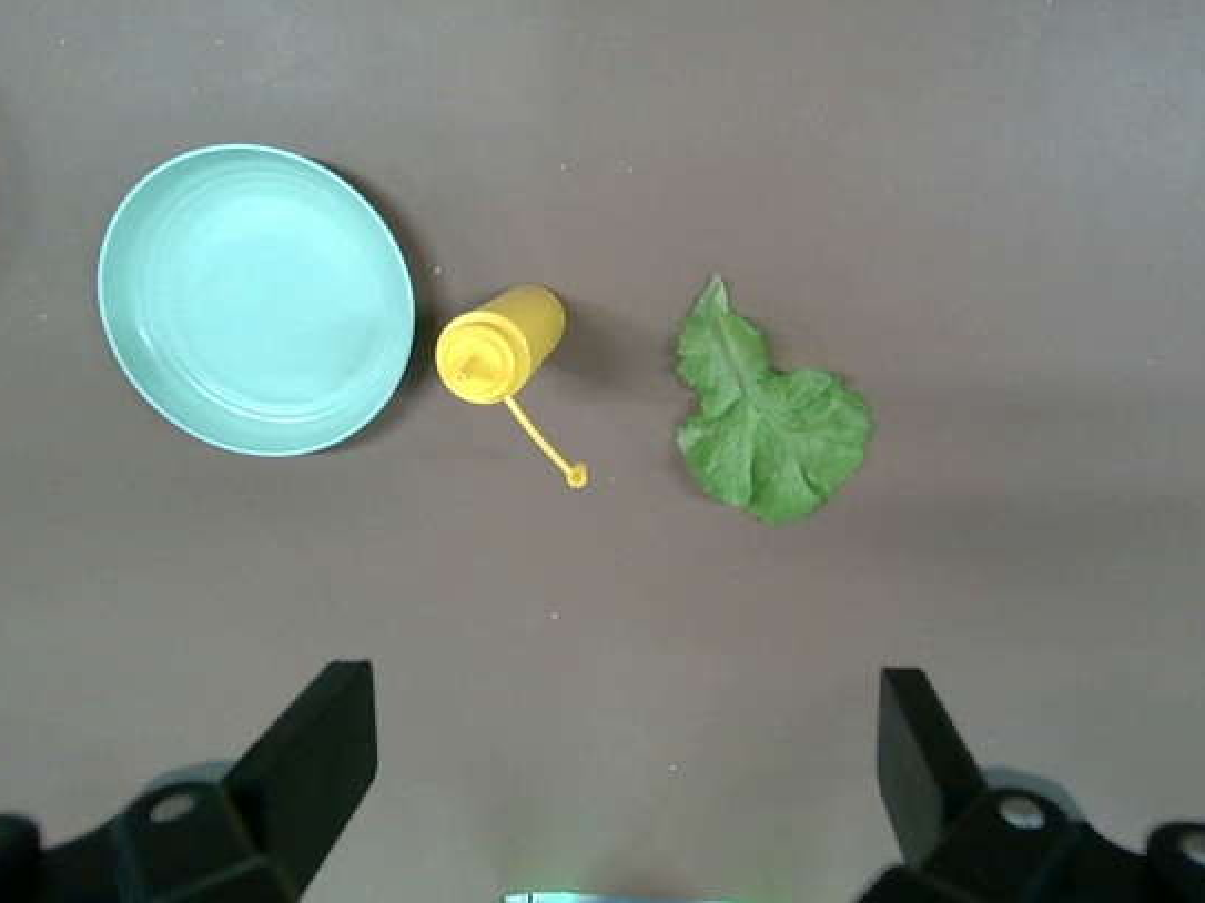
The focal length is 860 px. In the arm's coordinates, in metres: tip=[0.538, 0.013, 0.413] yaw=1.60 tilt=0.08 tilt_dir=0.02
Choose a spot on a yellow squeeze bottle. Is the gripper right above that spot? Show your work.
Yellow squeeze bottle: at (491, 349)
Going straight down, the gripper lands at: (668, 341)
Error right in the picture ≈ -0.083 m
Error up in the picture ≈ 0.021 m
Picture right, in the arm's axes = (cos(yaw), sin(yaw)) = (cos(1.60), sin(1.60)) = (-0.029, 1.000)
Picture up, in the arm's axes = (-sin(yaw), cos(yaw)) = (-1.000, -0.029)
Move = error right × picture right + error up × picture up = -0.083 × (-0.029, 1.000) + 0.021 × (-1.000, -0.029) = (-0.019, -0.084) m
Goal = tip + move = (0.538, 0.013) + (-0.019, -0.084) = (0.519, -0.071) m
Distance to move = √((-0.019)² + (-0.084)²) = 0.086 m
Lined up (within 0.02 m)? 0.086 ≥ 0.02, so no
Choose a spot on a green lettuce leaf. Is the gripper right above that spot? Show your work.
Green lettuce leaf: at (777, 438)
Going straight down, the gripper lands at: (668, 341)
Error right in the picture ≈ 0.071 m
Error up in the picture ≈ -0.065 m
Picture right, in the arm's axes = (cos(yaw), sin(yaw)) = (cos(1.60), sin(1.60)) = (-0.029, 1.000)
Picture up, in the arm's axes = (-sin(yaw), cos(yaw)) = (-1.000, -0.029)
Move = error right × picture right + error up × picture up = 0.071 × (-0.029, 1.000) + (-0.065) × (-1.000, -0.029) = (0.063, 0.073) m
Goal = tip + move = (0.538, 0.013) + (0.063, 0.073) = (0.601, 0.086) m
Distance to move = √(0.063² + 0.073²) = 0.096 m
Lined up (within 0.02 m)? 0.096 ≥ 0.02, so no
